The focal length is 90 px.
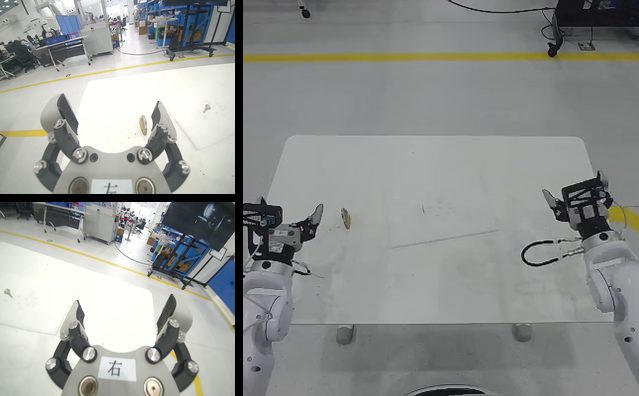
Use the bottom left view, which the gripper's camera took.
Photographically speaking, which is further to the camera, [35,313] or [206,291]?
[206,291]

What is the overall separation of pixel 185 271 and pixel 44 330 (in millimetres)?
3285

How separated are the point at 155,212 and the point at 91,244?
5.353m

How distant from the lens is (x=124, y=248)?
3.032 metres

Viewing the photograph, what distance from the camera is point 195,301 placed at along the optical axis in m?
1.907

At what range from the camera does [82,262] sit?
179.3cm

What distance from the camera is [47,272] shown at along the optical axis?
1.238 ft

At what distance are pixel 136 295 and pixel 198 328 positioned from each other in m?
1.644

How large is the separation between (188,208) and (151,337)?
2241 millimetres

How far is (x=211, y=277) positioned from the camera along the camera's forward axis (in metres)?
2.327

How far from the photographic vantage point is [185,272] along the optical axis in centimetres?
255.2

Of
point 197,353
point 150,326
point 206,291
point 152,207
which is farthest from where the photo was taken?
point 152,207

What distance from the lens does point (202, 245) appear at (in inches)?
76.51

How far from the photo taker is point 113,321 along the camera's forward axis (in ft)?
1.042

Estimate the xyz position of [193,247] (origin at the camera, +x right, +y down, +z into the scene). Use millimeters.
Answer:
(1615, -1040, 1792)

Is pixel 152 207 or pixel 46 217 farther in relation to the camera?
pixel 152 207

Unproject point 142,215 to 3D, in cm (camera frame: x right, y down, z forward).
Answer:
(147.1, -505.7, 527.3)

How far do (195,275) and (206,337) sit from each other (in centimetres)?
172.8

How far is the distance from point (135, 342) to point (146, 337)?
0.167ft

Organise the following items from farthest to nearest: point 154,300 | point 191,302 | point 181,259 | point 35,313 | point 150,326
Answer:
1. point 181,259
2. point 191,302
3. point 154,300
4. point 150,326
5. point 35,313

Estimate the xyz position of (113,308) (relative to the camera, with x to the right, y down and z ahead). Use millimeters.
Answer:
(-20, 54, 356)

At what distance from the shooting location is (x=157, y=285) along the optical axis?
77.16 inches

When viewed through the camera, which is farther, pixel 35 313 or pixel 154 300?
pixel 154 300
